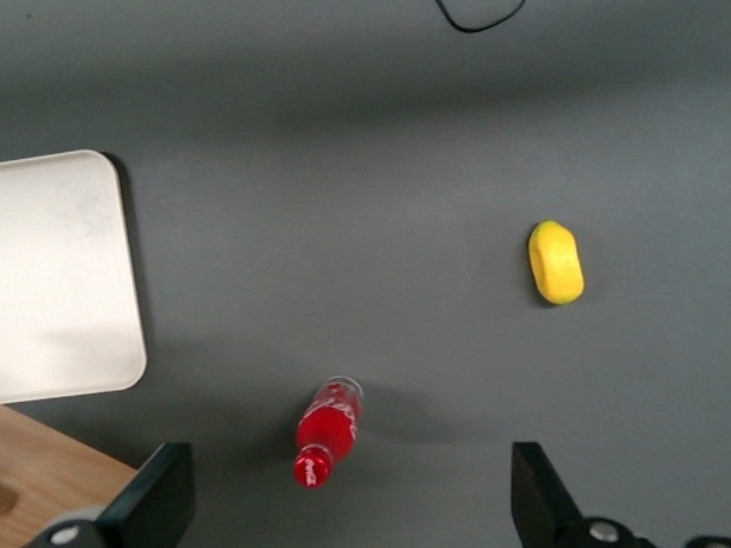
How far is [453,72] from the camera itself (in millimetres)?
570

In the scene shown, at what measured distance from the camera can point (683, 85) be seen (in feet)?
1.81

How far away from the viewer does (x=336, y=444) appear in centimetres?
45.9

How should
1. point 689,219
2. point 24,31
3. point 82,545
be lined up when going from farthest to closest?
point 24,31, point 689,219, point 82,545

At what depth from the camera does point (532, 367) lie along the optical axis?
0.59m

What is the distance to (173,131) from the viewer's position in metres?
0.60

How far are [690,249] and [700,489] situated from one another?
0.27m

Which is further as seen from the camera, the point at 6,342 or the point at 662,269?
the point at 6,342

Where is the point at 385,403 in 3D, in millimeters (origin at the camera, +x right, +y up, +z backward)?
(23, -144, -601)

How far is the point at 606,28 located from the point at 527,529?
0.58m

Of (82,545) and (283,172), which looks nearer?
(82,545)

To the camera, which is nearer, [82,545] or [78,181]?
[82,545]

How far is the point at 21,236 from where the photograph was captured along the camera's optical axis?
2.032 feet

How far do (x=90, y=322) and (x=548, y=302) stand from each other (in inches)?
20.14

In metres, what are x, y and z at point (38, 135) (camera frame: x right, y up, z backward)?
(-0.365, 0.155, -0.609)

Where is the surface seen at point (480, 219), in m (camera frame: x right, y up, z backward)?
(0.123, 0.058, -0.579)

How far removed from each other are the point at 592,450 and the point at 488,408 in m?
0.12

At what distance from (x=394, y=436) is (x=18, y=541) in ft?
1.18

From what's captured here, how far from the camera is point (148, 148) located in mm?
601

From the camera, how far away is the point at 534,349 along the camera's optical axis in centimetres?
58.4

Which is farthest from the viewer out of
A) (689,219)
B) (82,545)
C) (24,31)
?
(24,31)

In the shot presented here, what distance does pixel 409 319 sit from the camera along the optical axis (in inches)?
23.32

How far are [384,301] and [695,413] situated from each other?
35.9cm
